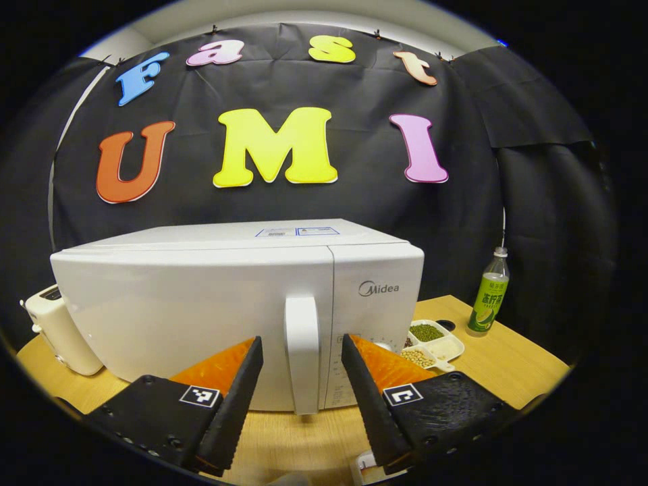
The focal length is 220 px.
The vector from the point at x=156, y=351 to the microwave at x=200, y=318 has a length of 79 millimeters.
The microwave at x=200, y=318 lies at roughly 129 millimeters from the camera.
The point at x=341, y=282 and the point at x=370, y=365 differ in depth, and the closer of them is the point at x=370, y=365.
